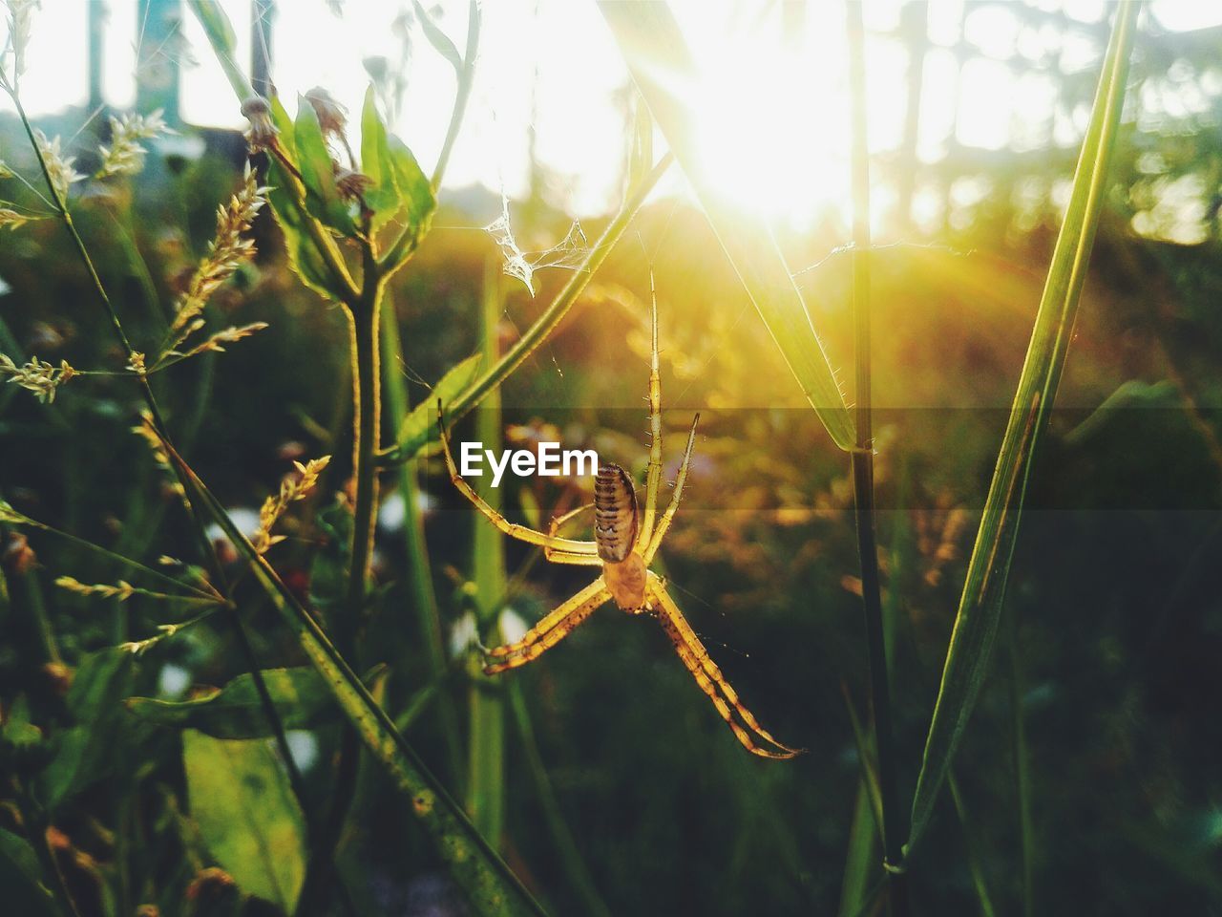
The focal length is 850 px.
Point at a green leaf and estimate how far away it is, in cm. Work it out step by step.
Location: (245, 706)
Edge pixels: (136, 715), (334, 698)
Apparent size = sqrt((334 - 136)**2 + (715 - 698)**2) = 199 px
True size ~ 2.2 cm
Distance from the camera = focal length * true size / apparent size = 850 * 2.2 / 199 = 9.4 cm
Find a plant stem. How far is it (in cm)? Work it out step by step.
Location: (418, 549)
Edge pixels: (385, 304), (454, 784)
Apparent size = sqrt((454 - 385)**2 + (784 - 304)**2) = 485 px
True size ~ 6.2 cm
Distance from the camera = focal length * true size / apparent size = 850 * 6.2 / 485 = 10.9 cm
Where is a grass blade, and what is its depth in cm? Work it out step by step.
Location: (487, 610)
Edge pixels: (487, 835), (492, 263)
Apparent size = sqrt((492 - 487)**2 + (835 - 263)**2) = 572 px
True size ~ 7.2 cm
Distance from the camera = focal length * true size / apparent size = 850 * 7.2 / 572 = 10.7 cm
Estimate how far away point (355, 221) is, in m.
0.081
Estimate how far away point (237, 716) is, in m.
0.094
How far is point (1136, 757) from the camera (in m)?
0.162
